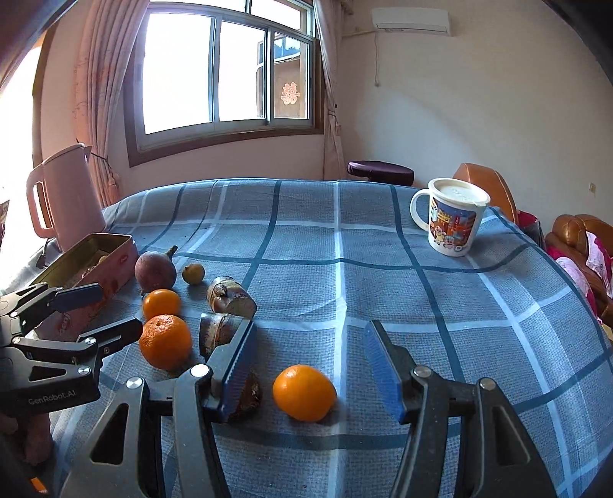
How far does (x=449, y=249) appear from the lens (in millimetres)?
303

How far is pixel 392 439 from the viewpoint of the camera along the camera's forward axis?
11.5 cm

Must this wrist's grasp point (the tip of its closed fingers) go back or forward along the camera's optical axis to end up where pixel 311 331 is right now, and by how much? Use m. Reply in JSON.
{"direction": "forward", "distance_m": 0.067}

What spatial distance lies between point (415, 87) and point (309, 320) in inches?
97.28

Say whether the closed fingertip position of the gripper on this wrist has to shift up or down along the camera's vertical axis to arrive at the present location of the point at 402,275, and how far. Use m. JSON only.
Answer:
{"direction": "up", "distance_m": 0.022}

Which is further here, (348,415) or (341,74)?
(341,74)

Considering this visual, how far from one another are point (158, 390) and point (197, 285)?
205 millimetres

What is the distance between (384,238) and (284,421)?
0.29 meters

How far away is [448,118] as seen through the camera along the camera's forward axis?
160.3 cm

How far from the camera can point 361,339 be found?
184mm

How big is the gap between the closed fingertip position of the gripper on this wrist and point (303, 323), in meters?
0.08

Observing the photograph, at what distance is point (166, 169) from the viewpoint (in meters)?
1.04

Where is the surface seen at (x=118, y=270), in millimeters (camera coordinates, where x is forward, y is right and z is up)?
(233, -248, -9)

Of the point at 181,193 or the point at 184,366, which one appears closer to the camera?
the point at 184,366

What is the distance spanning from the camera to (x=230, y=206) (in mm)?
395

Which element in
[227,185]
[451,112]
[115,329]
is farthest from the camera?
[451,112]

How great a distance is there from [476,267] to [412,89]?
2.30 meters

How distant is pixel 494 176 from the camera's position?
938 millimetres

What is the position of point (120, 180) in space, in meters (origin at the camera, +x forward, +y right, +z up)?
(0.772, -0.871, 0.386)

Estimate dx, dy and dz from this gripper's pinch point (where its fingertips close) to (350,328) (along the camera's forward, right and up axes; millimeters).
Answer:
(61, 34, -18)

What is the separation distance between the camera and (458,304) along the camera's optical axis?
222 millimetres

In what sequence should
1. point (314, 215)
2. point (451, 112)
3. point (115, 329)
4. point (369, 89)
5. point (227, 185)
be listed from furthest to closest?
point (369, 89) → point (451, 112) → point (227, 185) → point (314, 215) → point (115, 329)

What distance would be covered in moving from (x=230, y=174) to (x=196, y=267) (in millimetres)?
1390

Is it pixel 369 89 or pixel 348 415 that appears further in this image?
pixel 369 89

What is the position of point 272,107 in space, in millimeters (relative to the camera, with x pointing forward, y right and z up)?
(1552, -286, 1240)

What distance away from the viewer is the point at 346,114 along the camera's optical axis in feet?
7.05

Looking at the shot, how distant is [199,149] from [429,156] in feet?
6.58
